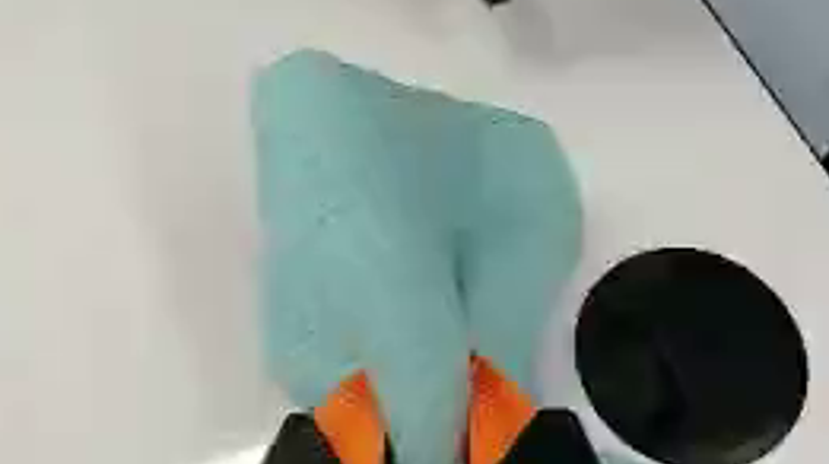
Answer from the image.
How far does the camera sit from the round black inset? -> About 29.5 centimeters
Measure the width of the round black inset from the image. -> About 8.9 centimeters
